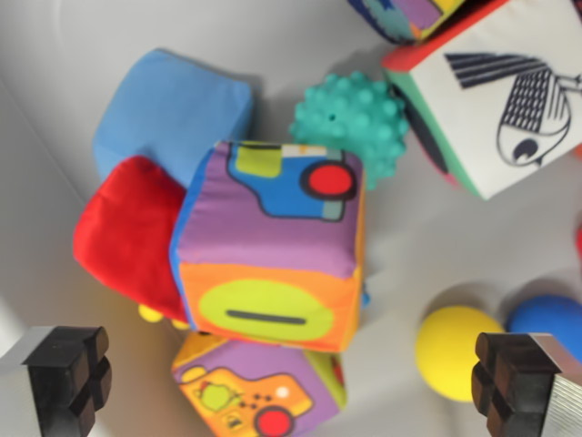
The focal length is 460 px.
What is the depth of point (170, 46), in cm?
28.6
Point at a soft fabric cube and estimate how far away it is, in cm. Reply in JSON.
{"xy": [249, 389], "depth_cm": 26.7}
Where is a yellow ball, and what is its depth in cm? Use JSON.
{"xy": [447, 359], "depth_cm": 29.6}
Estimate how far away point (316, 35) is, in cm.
28.2
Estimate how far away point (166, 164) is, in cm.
25.7
